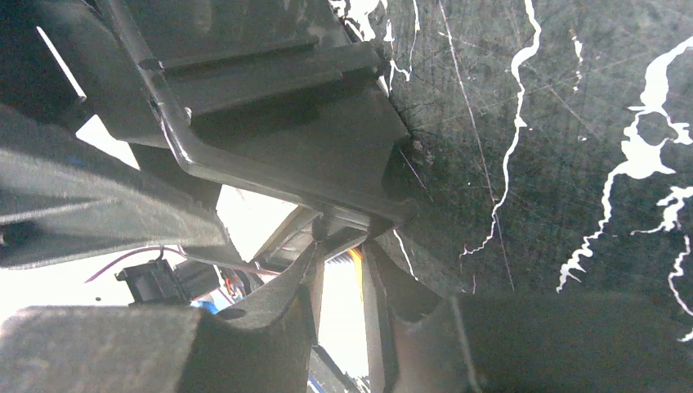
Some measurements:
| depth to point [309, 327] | 10.4 centimetres |
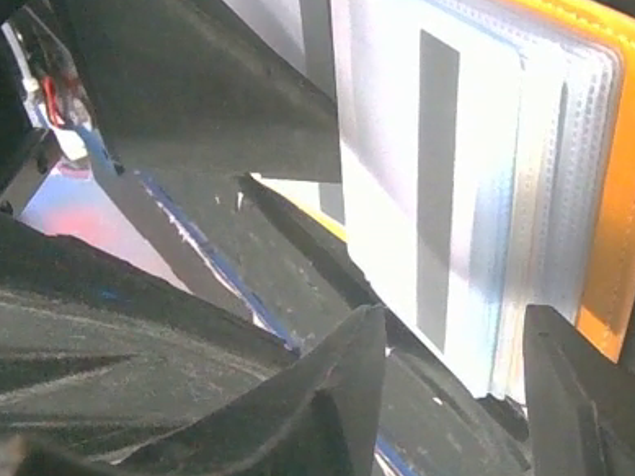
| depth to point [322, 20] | 17.5 centimetres |
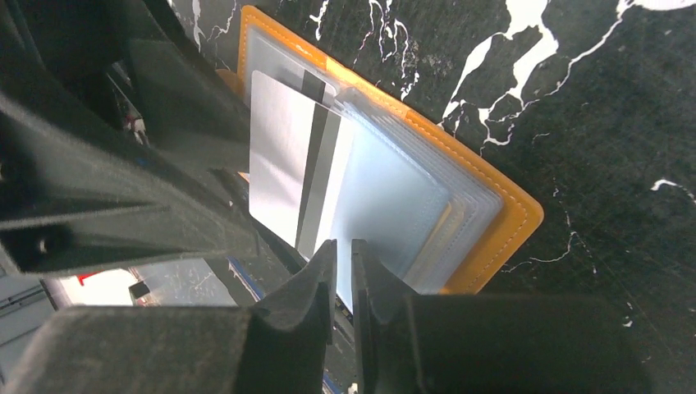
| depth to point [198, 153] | 18.0 centimetres |
